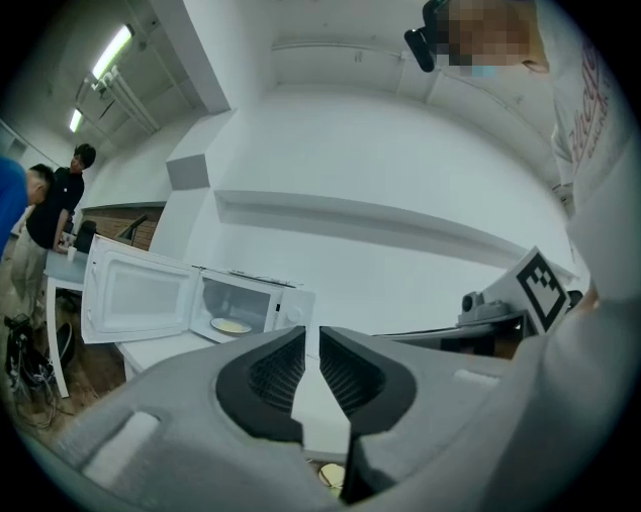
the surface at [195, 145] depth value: 68.1 centimetres
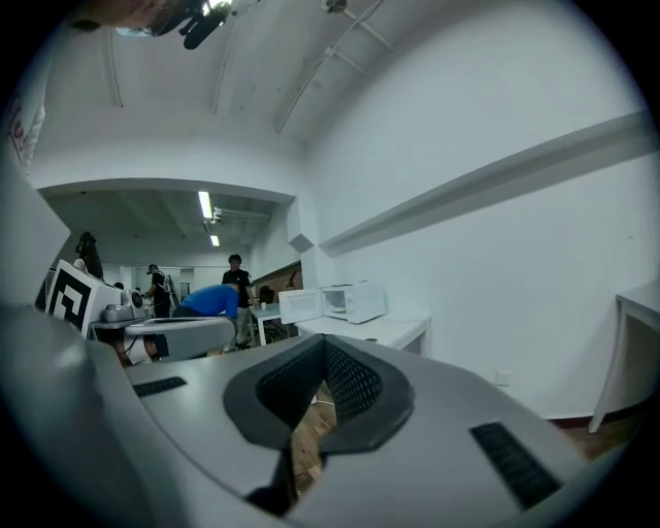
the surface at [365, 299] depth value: 100.5 centimetres
